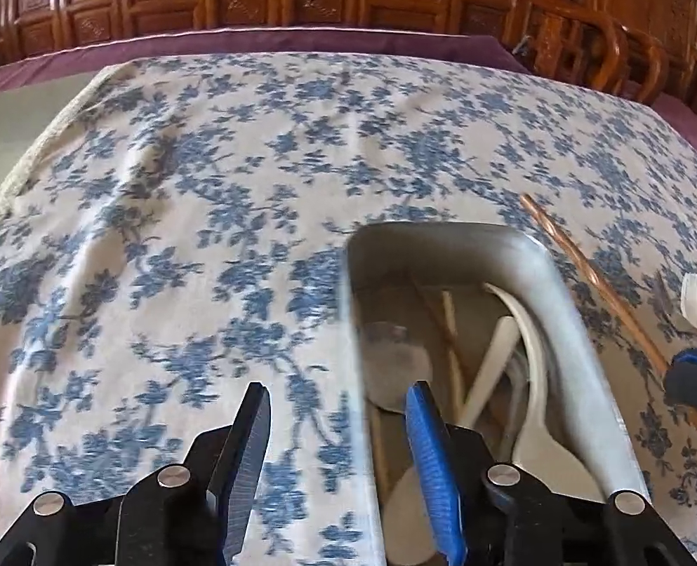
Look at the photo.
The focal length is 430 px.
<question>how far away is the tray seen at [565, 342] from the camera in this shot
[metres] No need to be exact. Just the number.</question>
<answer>0.22</answer>
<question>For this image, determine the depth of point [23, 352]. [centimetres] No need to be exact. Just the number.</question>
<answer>22</answer>
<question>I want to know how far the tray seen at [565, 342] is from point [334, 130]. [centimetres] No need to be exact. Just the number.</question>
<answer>31</answer>
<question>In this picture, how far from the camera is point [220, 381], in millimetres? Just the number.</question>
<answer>227</answer>
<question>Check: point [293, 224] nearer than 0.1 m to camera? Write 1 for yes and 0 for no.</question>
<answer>0</answer>
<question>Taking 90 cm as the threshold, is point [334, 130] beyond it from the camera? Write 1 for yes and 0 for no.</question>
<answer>0</answer>
